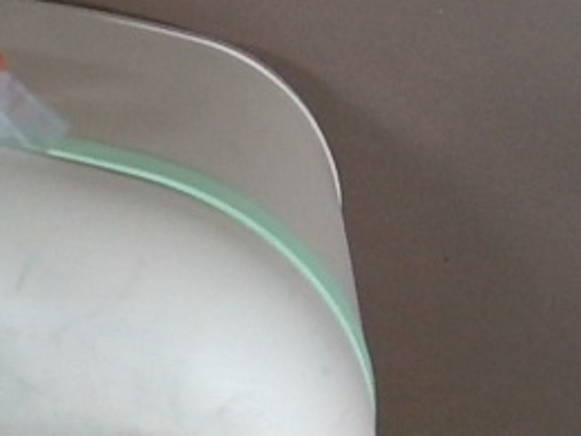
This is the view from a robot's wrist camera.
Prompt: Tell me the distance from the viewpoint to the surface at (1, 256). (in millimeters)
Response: 131 millimetres

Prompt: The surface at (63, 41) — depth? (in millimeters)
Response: 242 millimetres

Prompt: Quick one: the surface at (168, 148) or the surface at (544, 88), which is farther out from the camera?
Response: the surface at (544, 88)

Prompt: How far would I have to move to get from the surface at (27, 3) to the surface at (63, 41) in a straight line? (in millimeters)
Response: 46 millimetres

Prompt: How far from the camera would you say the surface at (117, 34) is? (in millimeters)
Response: 266 millimetres

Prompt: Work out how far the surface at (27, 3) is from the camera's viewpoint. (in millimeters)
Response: 278 millimetres

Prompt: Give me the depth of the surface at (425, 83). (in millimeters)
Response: 295 millimetres

